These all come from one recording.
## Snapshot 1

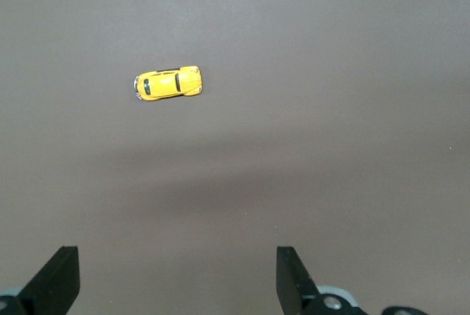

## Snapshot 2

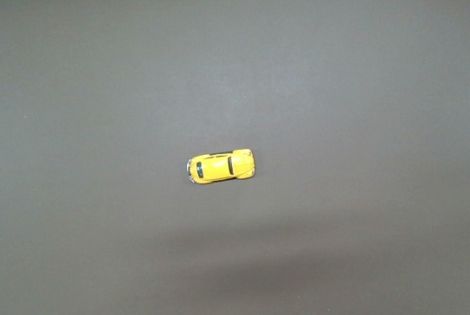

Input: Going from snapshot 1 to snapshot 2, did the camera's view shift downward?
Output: no
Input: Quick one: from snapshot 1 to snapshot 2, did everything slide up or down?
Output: down
